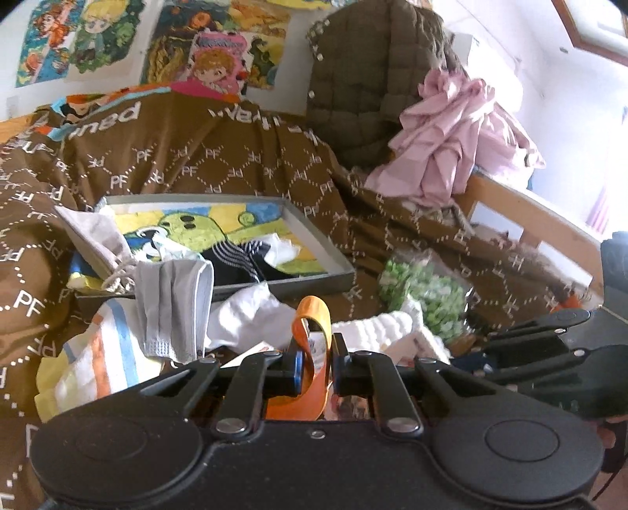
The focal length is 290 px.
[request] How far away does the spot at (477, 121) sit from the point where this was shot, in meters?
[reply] About 0.596 meters.
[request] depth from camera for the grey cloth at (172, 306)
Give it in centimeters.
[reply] Somewhere near 21.3 centimeters.
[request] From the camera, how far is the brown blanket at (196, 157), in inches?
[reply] About 21.7 inches.
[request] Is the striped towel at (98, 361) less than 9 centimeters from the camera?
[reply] no
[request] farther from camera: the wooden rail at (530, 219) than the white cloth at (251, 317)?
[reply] yes
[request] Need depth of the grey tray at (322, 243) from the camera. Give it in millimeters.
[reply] The depth is 481 millimeters.
